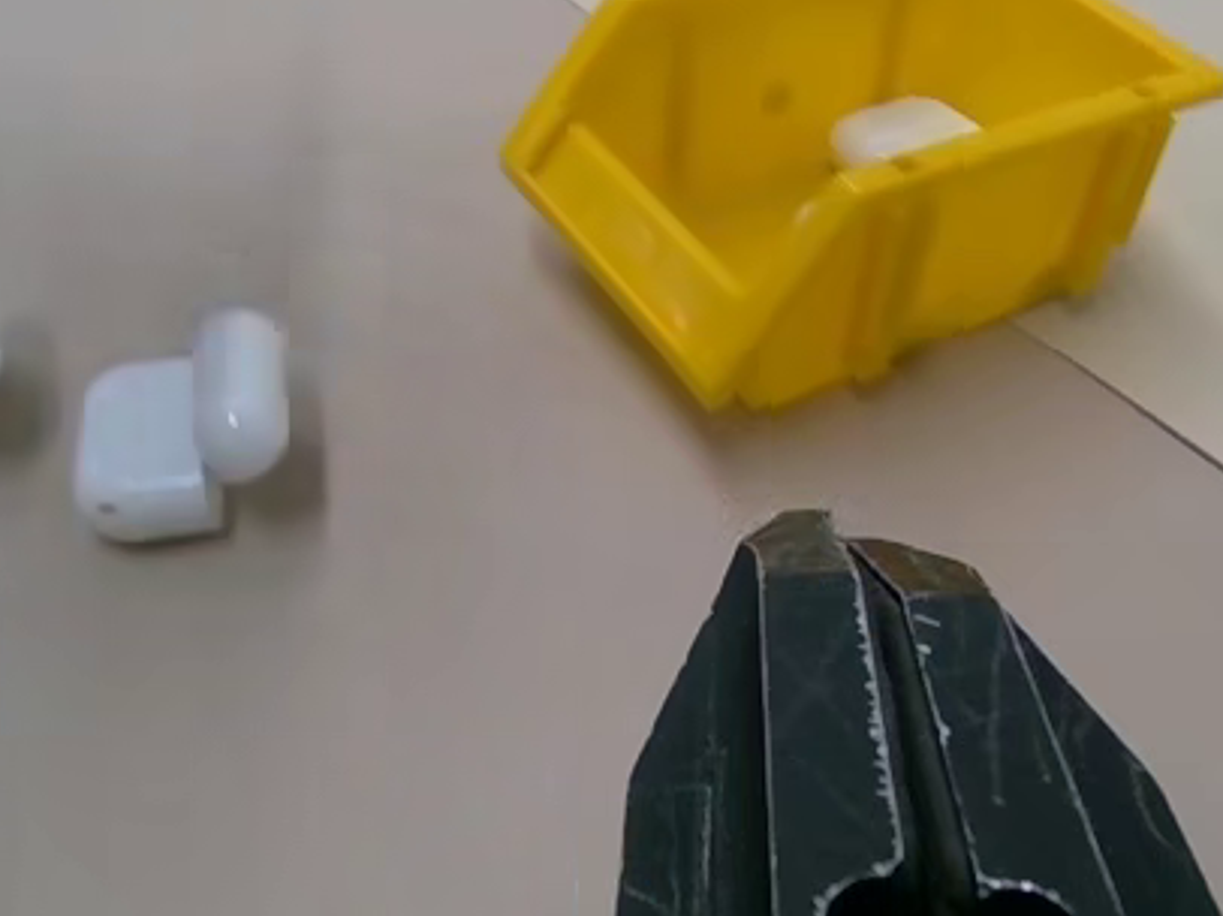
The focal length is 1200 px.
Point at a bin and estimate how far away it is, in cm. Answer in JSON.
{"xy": [775, 269], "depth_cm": 28.9}
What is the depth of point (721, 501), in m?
0.298
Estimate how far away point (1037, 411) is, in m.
0.332
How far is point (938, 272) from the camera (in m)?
0.323
